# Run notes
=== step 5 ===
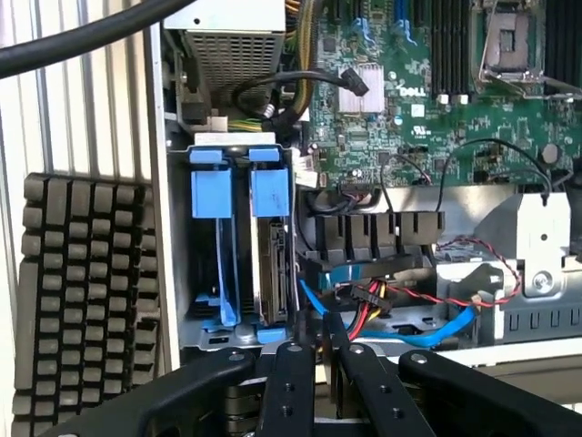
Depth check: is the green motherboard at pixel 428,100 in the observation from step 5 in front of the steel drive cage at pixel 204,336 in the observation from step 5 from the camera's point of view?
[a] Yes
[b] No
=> b
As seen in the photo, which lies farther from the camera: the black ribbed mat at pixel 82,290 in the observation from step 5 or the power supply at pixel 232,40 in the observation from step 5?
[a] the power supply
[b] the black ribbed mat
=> b
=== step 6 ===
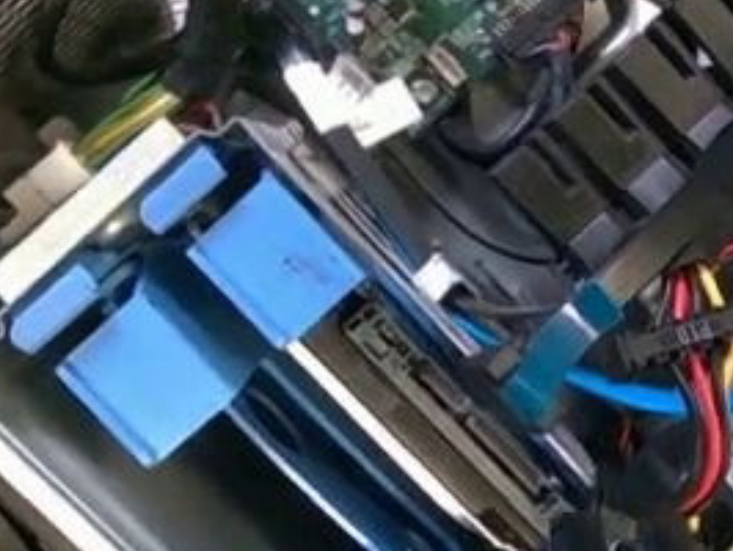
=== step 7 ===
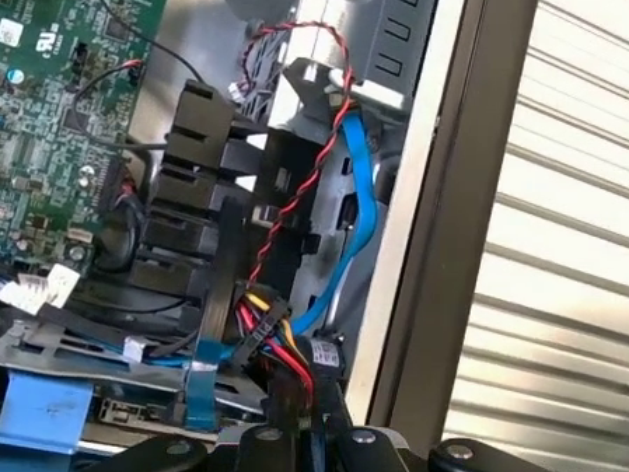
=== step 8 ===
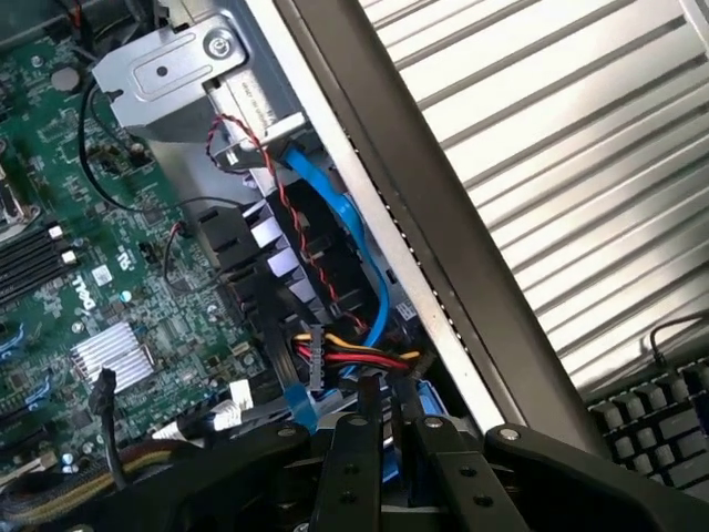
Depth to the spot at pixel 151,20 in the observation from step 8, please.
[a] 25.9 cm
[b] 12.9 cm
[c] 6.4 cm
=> a
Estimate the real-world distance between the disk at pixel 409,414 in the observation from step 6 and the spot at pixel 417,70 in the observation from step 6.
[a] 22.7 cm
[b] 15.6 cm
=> b
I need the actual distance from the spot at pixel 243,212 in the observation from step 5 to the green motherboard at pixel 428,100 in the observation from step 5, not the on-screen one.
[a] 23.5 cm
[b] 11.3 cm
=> a
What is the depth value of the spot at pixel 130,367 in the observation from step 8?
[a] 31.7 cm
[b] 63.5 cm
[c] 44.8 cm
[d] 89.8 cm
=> a
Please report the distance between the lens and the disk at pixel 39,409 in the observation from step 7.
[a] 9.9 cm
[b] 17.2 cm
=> b
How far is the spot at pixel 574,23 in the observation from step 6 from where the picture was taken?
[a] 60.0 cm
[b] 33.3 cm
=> b
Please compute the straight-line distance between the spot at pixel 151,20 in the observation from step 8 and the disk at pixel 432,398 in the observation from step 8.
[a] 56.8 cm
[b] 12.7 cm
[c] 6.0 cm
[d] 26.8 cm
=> d
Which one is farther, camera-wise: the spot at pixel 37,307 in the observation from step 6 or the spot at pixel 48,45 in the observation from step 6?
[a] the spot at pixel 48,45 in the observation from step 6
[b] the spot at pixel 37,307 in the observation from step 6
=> a
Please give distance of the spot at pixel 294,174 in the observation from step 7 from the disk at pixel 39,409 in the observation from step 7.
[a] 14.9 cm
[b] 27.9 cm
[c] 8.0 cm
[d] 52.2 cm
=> a
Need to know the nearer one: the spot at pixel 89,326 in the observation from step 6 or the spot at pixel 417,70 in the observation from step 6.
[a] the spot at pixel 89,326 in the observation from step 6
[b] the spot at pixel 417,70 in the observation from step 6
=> a
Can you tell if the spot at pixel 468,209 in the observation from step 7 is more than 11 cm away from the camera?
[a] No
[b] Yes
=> b
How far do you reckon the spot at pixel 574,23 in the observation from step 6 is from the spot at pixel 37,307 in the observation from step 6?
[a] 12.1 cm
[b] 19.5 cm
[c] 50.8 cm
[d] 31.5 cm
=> b
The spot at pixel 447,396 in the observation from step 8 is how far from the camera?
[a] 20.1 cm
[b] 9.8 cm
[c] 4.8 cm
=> a
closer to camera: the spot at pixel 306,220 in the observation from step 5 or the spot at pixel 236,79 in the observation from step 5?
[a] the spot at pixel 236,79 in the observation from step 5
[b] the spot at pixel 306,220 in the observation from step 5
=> a
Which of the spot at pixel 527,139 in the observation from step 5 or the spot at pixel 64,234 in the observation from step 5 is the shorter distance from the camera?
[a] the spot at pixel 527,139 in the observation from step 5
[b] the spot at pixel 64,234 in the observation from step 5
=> b
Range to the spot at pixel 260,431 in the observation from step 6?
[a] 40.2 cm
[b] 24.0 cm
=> b
